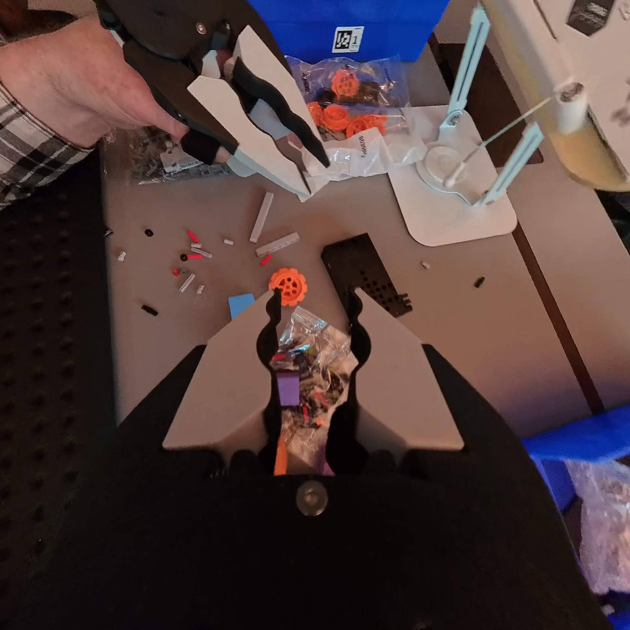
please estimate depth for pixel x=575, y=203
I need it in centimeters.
40.0
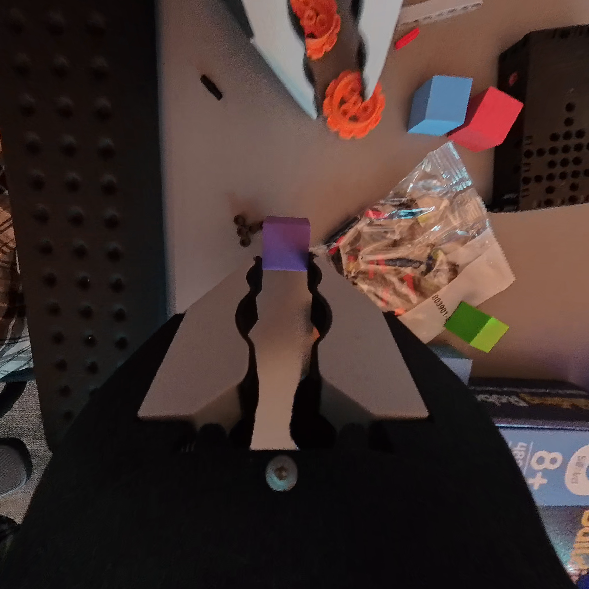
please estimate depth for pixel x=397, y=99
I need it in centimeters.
18.7
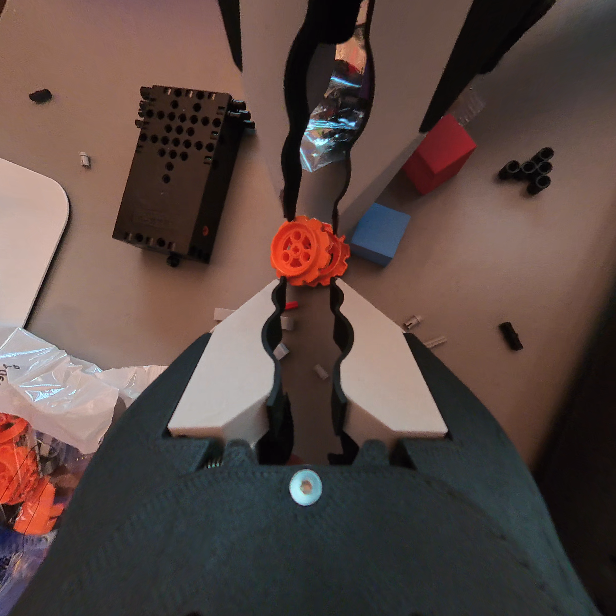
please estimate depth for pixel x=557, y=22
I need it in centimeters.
15.5
